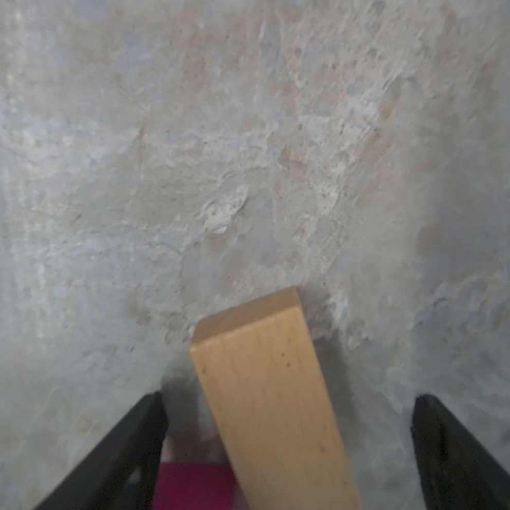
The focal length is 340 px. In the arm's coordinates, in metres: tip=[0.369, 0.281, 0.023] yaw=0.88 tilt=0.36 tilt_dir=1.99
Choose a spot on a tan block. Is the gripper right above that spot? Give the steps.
Tan block: pixel (271, 400)
Going straight down, the gripper lands at: (297, 415)
Gap right in the picture ~ -0.007 m
Gap up in the picture ~ 0.006 m
Picture right, in the arm's axes = (cos(yaw), sin(yaw)) = (cos(0.88), sin(0.88)) = (0.637, 0.771)
Picture up, in the arm's axes = (-sin(yaw), cos(yaw)) = (-0.771, 0.637)
Move = gap right * picture right + gap up * picture up = -0.007 * (0.637, 0.771) + 0.006 * (-0.771, 0.637) = (-0.009, -0.002) m
Goal = tip + move = (0.369, 0.281) + (-0.009, -0.002) = (0.360, 0.279) m
Distance to move = sqrt((-0.009)**2 + (-0.002)**2) = 0.009 m
Lined up (within 0.02 m)? 0.009 < 0.02, so yes
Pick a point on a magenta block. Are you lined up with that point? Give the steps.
Magenta block: pixel (192, 494)
Going straight down, the gripper lands at: (297, 415)
Gap right in the picture ~ -0.029 m
Gap up in the picture ~ -0.020 m
Picture right, in the arm's axes = (cos(yaw), sin(yaw)) = (cos(0.88), sin(0.88)) = (0.637, 0.771)
Picture up, in the arm's axes = (-sin(yaw), cos(yaw)) = (-0.771, 0.637)
Move = gap right * picture right + gap up * picture up = -0.029 * (0.637, 0.771) + (-0.020) * (-0.771, 0.637) = (-0.003, -0.035) m
Goal = tip + move = (0.369, 0.281) + (-0.003, -0.035) = (0.366, 0.246) m
Distance to move = sqrt((-0.003)**2 + (-0.035)**2) = 0.035 m
Lined up (within 0.02 m)? 0.035 >= 0.02, so no
